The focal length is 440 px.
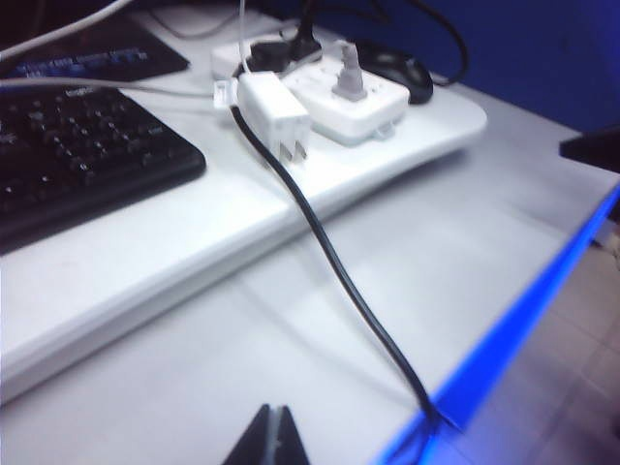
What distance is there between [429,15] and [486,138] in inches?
9.79

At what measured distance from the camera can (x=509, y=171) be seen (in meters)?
0.479

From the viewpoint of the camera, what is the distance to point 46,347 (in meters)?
0.210

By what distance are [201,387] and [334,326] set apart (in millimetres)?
92

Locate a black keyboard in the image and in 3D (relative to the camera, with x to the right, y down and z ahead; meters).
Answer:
[68, 145], at (-0.164, -0.058, 0.291)

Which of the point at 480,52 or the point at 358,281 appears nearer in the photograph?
the point at 358,281

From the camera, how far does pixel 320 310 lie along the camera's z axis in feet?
0.994

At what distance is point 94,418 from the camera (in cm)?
22.8

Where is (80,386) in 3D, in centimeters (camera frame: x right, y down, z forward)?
(-12.9, 8.3, 24.0)

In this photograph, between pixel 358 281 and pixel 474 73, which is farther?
pixel 474 73

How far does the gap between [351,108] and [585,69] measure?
377mm

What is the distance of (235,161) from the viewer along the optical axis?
33.7 cm

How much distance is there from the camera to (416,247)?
36.8cm

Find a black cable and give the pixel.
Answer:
(339, 272)

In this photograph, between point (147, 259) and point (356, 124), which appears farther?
point (356, 124)

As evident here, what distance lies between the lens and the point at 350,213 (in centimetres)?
39.3

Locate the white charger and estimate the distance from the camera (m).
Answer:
(274, 114), 0.311 m

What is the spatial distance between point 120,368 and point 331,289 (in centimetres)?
14.5

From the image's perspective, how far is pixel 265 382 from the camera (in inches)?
10.02

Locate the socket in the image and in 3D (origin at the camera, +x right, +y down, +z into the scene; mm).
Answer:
(362,102), at (38, -112, 374)

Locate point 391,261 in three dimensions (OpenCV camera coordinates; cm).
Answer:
(5.9, 2.2, 35.2)
